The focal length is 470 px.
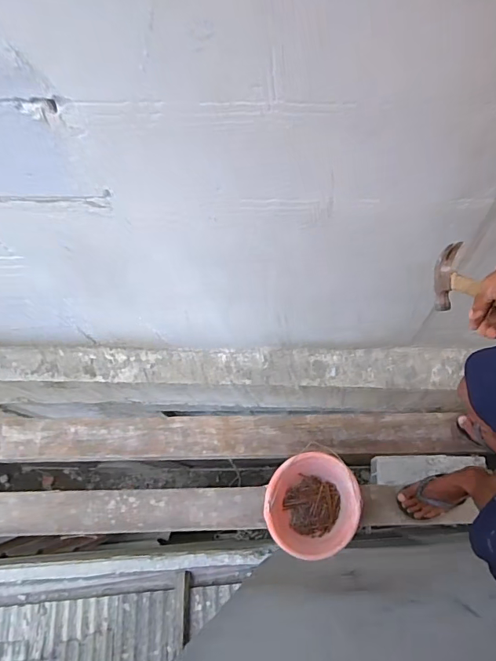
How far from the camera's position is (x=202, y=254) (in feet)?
3.409

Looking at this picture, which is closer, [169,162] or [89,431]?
[169,162]

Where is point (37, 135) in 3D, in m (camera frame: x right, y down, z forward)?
(-0.282, -0.255, 0.779)

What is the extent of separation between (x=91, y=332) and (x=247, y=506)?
27.33 inches

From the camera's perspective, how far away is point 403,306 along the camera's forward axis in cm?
116.0

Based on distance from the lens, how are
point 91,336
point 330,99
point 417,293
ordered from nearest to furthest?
point 330,99
point 417,293
point 91,336

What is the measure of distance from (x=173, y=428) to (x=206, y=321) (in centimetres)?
30.4

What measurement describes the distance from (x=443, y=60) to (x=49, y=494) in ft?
4.056

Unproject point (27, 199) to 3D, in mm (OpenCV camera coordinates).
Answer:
(-358, -201, 919)

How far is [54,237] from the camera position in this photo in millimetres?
1030

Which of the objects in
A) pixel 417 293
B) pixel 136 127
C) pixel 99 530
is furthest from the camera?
pixel 99 530

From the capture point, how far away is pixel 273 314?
126.3cm

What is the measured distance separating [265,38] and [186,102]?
0.452 feet

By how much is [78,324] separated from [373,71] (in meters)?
1.062

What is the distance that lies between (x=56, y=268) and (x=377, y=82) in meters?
0.779

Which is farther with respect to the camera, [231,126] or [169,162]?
[169,162]

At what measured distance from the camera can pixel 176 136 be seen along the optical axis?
0.751 m

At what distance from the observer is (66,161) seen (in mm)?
823

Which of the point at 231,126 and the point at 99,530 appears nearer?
the point at 231,126

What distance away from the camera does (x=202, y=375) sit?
1575 mm

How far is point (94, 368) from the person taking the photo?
1608 mm

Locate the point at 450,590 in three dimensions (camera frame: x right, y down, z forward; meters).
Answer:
(0.450, 0.582, 0.908)

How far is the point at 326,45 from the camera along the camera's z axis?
601mm
